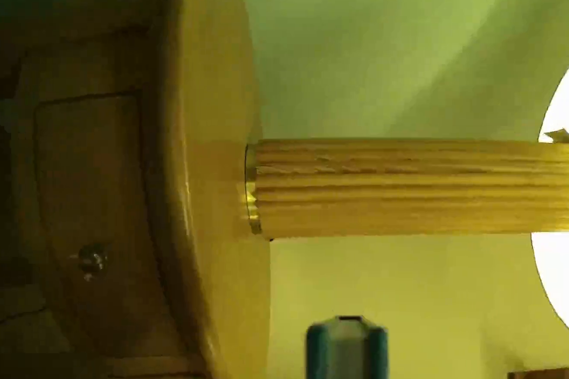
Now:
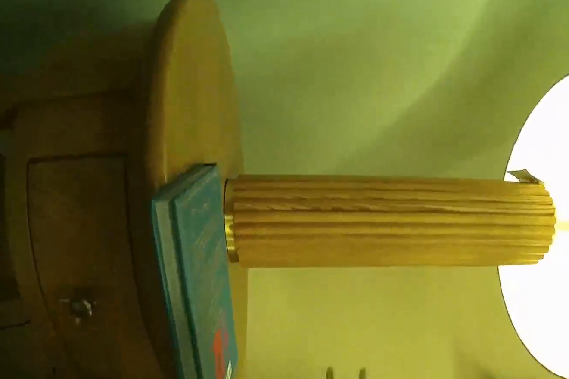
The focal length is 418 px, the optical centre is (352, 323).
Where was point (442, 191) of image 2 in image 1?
[476, 150]
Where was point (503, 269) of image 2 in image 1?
[537, 238]
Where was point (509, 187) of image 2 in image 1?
[547, 147]
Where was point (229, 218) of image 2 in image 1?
[251, 185]
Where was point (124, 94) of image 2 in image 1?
[138, 32]
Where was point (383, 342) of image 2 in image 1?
[408, 328]
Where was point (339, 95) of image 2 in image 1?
[360, 66]
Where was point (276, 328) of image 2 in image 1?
[299, 315]
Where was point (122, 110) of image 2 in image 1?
[135, 48]
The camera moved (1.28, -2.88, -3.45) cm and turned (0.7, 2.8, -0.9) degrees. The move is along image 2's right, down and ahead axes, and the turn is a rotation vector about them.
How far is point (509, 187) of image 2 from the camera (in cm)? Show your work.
Same point in image 1: (547, 147)
Lens distortion: too large to triangulate
Depth ≈ 54.3 cm
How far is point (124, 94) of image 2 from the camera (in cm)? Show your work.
Same point in image 1: (138, 32)
Lens distortion: too large to triangulate
Depth ≈ 28.2 cm
